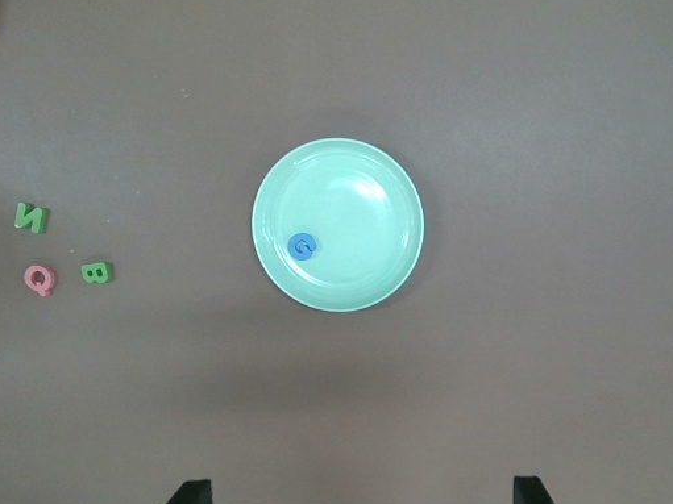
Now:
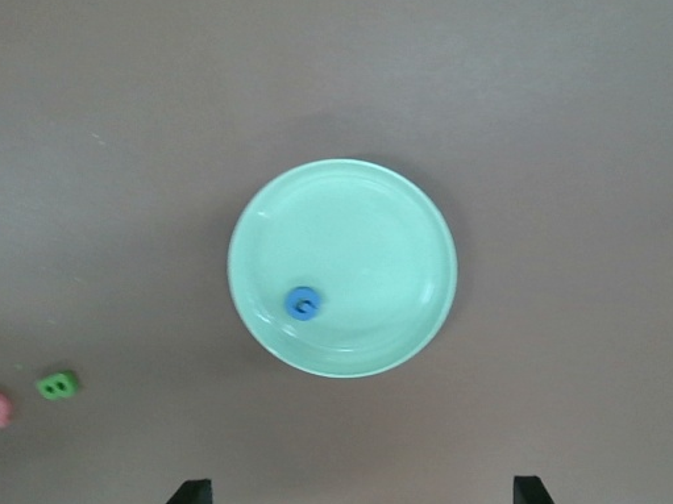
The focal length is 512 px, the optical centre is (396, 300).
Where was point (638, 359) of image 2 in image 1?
[556, 351]
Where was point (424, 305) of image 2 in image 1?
[394, 267]
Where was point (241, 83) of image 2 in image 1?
[296, 75]
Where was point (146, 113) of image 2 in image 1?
[224, 82]
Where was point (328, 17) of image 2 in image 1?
[368, 44]
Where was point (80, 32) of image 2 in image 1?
[195, 18]
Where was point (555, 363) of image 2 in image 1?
[489, 340]
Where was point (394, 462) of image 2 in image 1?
[345, 398]
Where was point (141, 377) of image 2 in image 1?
[163, 279]
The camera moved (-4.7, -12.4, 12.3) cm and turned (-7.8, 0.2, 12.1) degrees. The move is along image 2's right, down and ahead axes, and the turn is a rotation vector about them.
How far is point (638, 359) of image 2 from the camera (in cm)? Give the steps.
Match in image 1: (556, 351)
Lens distortion: small
Corrected for the turn = (556, 351) rotated by (7.8, -0.2, -12.1) degrees = (554, 247)
Shift in y = 247 - 359 = -112 px
Pixels from centre = 247 - 300 = -53 px
Depth = (focal length * move down - pixels from centre * move ahead) / shift = (512 * (-12.4) - (-53) * 12.3) / (-112) = (-6348.8 - (-651.9)) / (-112) = -5696.9 / (-112) = 50.9 cm
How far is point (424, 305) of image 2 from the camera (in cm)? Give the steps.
Match in image 1: (394, 267)
Lens distortion: small
Corrected for the turn = (394, 267) rotated by (7.8, -0.2, -12.1) degrees = (378, 198)
Shift in y = 198 - 305 = -107 px
Pixels from centre = 198 - 300 = -102 px
Depth = (focal length * move down - pixels from centre * move ahead) / shift = (512 * (-12.4) - (-102) * 12.3) / (-107) = (-6348.8 - (-1254.6)) / (-107) = -5094.2 / (-107) = 47.6 cm
